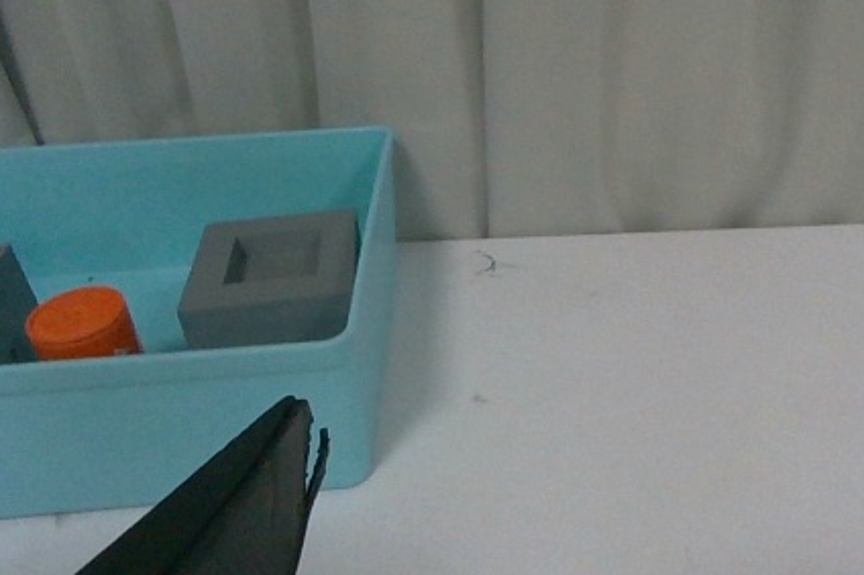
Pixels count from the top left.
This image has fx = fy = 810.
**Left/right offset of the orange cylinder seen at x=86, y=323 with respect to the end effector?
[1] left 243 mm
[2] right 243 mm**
1

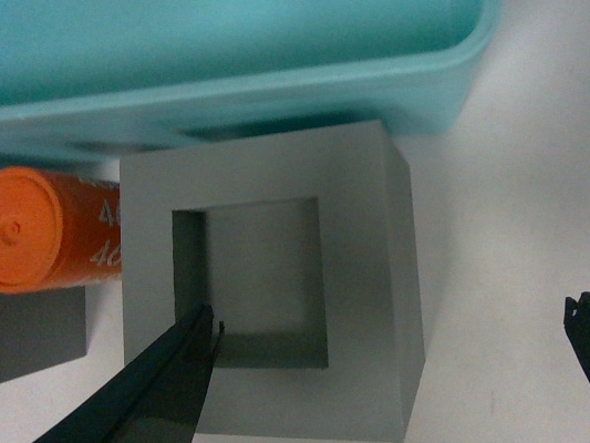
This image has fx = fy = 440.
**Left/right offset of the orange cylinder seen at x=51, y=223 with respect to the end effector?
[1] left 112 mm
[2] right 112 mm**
1

